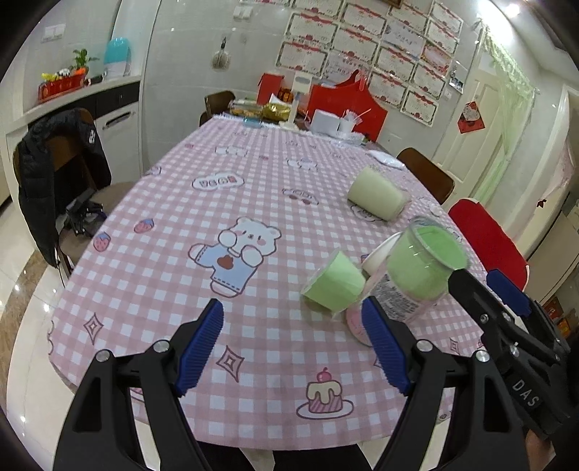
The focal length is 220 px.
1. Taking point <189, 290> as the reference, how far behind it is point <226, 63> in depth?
71.5 centimetres behind.
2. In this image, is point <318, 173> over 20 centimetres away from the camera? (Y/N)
Y.
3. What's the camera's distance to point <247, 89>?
Around 105.3 centimetres.
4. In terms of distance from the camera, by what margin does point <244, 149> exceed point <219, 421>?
Roughly 38.4 centimetres.
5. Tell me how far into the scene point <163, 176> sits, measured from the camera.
I'd estimate 34.5 centimetres.
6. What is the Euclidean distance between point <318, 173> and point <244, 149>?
Best guess: 19.5 centimetres.
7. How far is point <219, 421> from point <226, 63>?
~143.7 centimetres
